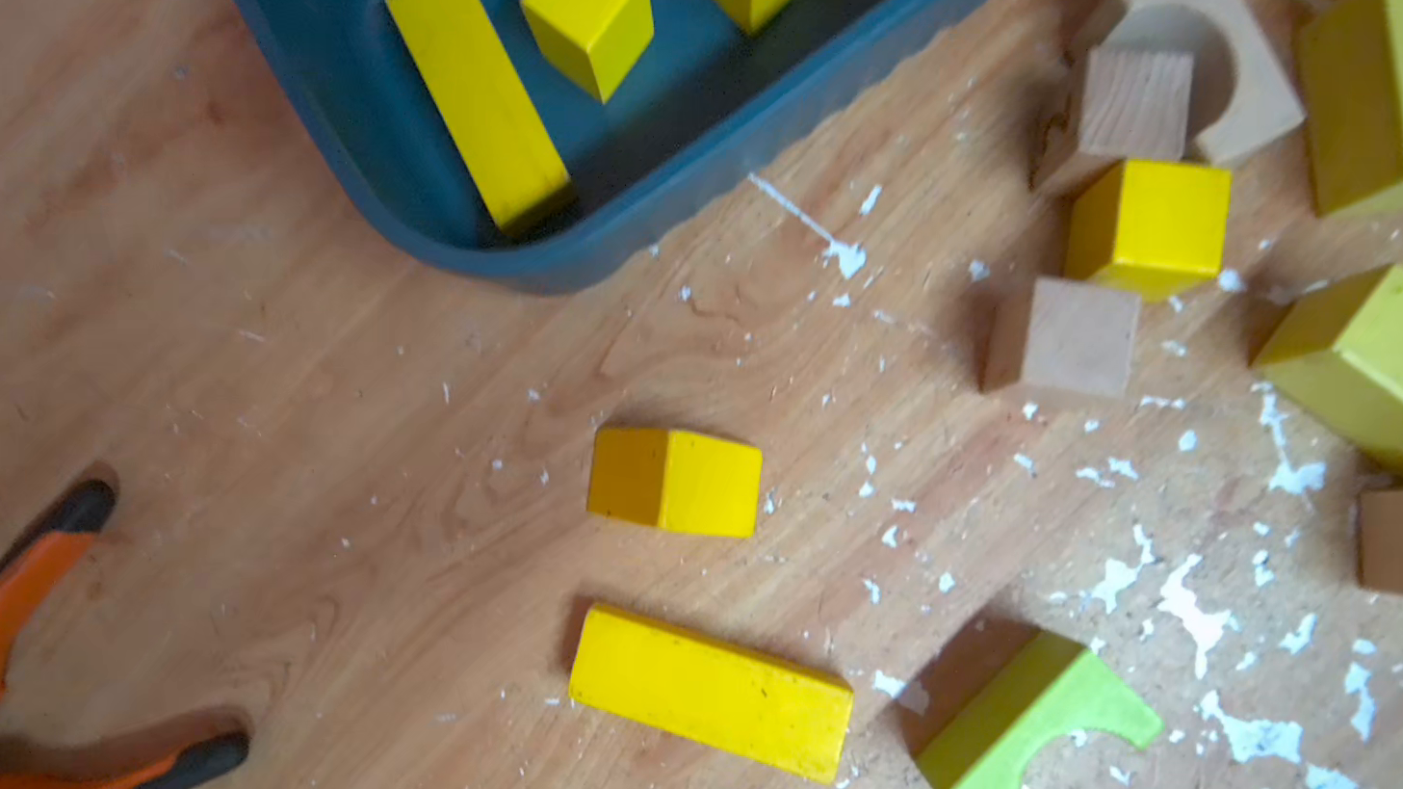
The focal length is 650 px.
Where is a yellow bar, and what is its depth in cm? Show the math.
Position in the image: (760, 707)
Edges: (578, 647), (844, 735)
Size in the image = sqrt((844 - 578)^2 + (735 - 647)^2) = 280 px
Real size: about 8.9 cm
Distance = focal length * real size / size in the image = 650 * 8.9 / 280 = 20.7 cm
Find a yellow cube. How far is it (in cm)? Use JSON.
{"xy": [586, 4], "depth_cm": 20.4}
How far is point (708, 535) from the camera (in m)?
0.211
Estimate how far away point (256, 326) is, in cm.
24.6
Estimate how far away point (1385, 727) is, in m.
0.202
